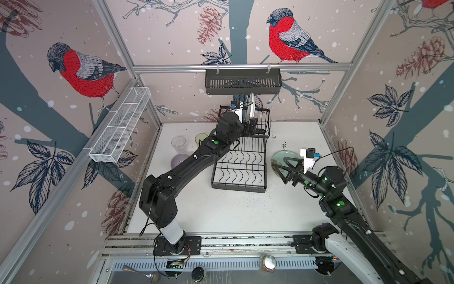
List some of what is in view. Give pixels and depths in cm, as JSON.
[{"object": "clear glass tumbler", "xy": [178, 143], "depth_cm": 108.1}, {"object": "small metal cup", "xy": [269, 265], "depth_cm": 61.3}, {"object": "metal spoon", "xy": [153, 277], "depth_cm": 66.9}, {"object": "horizontal aluminium frame bar", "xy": [209, 67], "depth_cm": 93.9}, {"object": "white wire mesh shelf", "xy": [112, 141], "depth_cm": 73.0}, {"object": "aluminium mounting rail", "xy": [213, 244], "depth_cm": 76.3}]
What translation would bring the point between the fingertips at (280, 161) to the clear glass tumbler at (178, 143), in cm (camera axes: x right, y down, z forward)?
-53.2, -6.0, 37.5
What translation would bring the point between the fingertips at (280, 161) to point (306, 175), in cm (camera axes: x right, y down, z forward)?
7.7, 4.0, -7.4
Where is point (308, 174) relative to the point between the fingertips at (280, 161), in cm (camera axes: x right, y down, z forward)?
8.4, 3.7, -7.3
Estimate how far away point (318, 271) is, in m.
0.689
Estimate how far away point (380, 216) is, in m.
0.812
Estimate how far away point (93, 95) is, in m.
0.705
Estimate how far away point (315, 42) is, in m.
0.881
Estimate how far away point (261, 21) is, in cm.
81.7
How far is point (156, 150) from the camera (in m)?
1.098
